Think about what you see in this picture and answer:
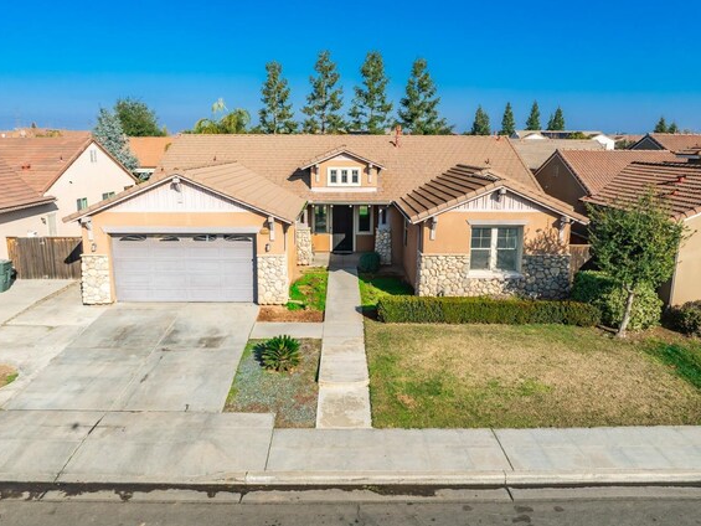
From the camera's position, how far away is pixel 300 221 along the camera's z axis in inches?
934

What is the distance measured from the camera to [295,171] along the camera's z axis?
82.9 feet

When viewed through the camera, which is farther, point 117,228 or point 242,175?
point 242,175

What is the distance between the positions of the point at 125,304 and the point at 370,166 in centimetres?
1197

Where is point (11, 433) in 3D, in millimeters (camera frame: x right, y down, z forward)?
(-6214, 3129, 9815)

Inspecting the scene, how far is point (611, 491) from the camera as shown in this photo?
8.63 m

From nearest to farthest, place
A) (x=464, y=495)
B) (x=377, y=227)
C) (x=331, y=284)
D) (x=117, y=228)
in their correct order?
1. (x=464, y=495)
2. (x=117, y=228)
3. (x=331, y=284)
4. (x=377, y=227)

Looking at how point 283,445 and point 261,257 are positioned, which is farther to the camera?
point 261,257

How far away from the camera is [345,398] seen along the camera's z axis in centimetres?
1120

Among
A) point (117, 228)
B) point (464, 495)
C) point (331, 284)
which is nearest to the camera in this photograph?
point (464, 495)

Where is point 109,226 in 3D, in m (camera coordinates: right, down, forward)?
(-7.45, -1.13, 16.60)

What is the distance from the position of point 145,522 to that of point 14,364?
23.3 feet

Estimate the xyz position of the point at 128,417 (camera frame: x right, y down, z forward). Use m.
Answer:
(-4.32, 3.00, 10.42)

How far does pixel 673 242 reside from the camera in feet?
46.4

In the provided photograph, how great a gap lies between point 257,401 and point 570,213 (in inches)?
457

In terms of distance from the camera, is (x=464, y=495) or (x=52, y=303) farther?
(x=52, y=303)

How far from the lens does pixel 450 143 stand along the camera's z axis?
28.5 meters

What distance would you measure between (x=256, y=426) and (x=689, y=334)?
12.1m

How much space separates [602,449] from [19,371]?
12364 millimetres

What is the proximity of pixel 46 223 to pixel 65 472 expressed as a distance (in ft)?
57.5

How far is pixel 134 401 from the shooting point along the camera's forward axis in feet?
36.2

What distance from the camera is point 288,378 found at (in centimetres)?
1206

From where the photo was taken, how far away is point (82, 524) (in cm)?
771
